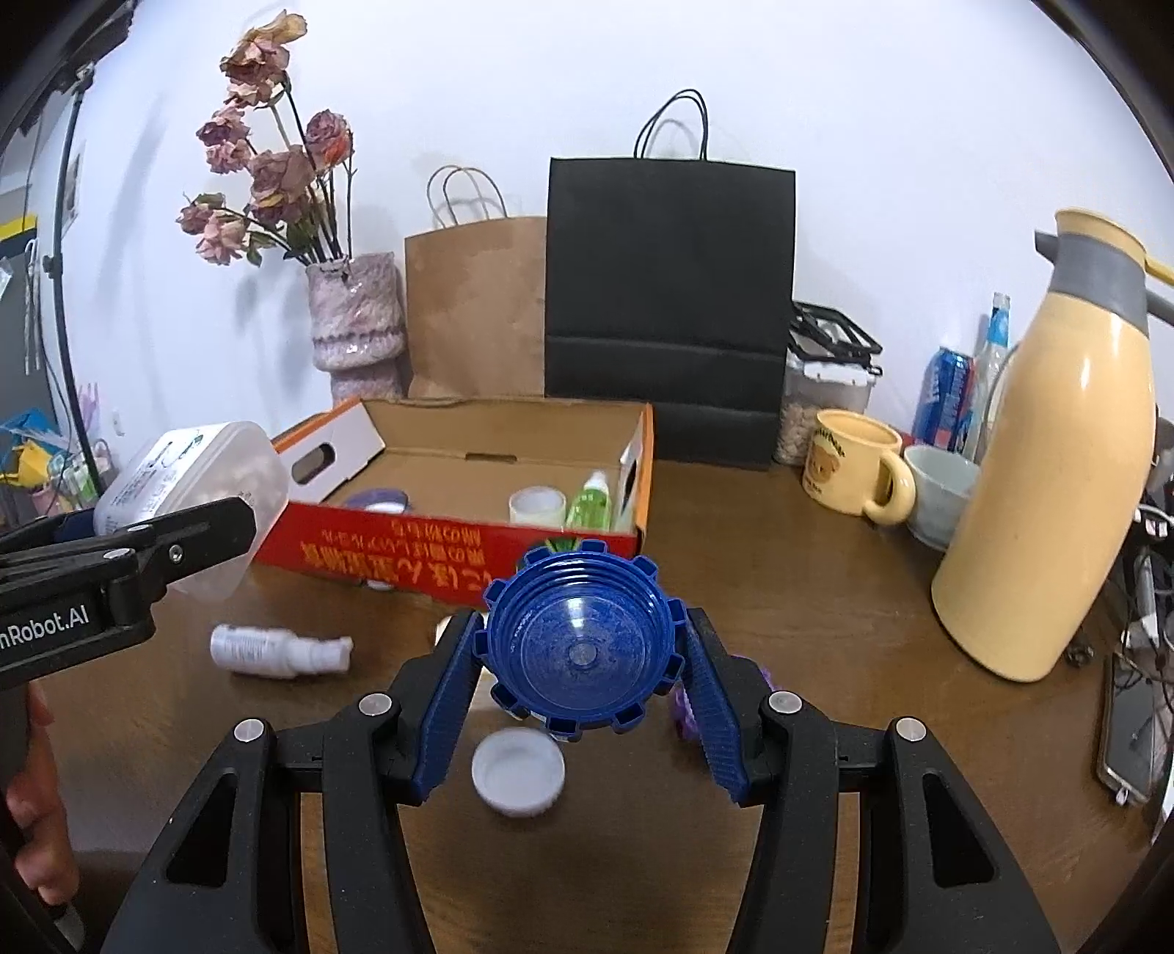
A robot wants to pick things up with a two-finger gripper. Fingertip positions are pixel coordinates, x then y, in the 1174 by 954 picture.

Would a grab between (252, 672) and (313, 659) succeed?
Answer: No

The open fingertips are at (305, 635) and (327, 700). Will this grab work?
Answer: Yes

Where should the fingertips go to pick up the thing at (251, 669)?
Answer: [[277, 710], [295, 629]]

